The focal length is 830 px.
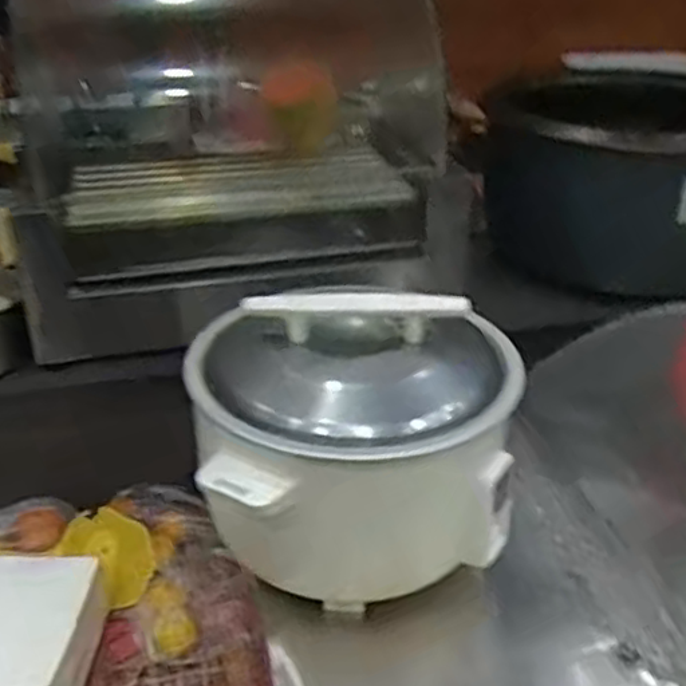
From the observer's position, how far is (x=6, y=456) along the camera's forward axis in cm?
114.4

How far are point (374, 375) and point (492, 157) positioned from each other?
64.7 cm

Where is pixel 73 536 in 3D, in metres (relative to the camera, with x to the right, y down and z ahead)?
(-0.360, 0.258, 1.095)

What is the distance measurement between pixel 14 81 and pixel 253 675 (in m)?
1.666

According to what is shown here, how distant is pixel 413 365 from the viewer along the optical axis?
0.830 m

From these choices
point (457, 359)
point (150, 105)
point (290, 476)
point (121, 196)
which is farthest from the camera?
point (150, 105)

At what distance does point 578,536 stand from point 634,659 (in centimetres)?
22.6

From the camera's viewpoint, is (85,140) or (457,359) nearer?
(457,359)

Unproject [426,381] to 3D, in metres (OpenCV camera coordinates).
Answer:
(0.083, 0.038, 0.815)

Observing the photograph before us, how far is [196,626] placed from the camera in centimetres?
102.3

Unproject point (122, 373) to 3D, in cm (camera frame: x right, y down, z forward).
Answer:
(-28.5, 3.9, 106.6)

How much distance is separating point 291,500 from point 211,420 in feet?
0.377

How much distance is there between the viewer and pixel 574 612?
87.1cm

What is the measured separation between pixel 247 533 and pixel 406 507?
157mm

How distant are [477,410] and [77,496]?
0.658m

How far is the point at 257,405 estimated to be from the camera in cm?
79.6

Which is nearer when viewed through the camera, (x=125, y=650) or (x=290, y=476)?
(x=290, y=476)

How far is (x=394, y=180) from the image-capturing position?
105.7cm

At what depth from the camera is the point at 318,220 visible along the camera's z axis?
105.8 centimetres

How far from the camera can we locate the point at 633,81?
1.381 metres

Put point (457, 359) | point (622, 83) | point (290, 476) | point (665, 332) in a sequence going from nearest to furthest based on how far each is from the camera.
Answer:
point (290, 476) → point (457, 359) → point (665, 332) → point (622, 83)

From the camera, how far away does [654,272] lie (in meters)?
1.345

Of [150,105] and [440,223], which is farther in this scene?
[150,105]
